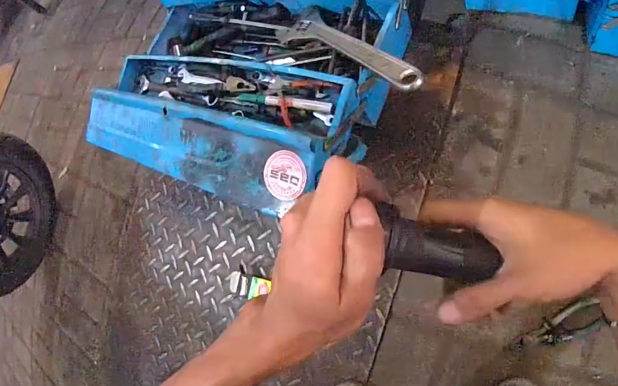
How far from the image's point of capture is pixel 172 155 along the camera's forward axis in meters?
0.547

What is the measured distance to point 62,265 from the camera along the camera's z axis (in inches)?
34.97

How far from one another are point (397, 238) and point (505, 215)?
3.08 inches

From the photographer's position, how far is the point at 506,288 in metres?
0.209

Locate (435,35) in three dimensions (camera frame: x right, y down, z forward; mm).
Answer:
(214, -287, 609)

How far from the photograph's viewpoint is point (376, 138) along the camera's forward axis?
0.610 m

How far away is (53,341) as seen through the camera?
86.8 centimetres

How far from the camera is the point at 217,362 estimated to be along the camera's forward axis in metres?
0.249

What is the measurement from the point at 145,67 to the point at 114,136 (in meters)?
0.177

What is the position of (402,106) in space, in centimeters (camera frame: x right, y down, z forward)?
(15.1, -14.6, 60.4)

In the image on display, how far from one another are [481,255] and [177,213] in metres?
0.645

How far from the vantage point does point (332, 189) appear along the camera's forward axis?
0.197 m

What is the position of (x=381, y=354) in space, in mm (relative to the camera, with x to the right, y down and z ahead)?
(106, 245, 530)

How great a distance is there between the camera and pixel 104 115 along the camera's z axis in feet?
2.100

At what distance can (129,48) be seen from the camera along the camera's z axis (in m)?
1.032
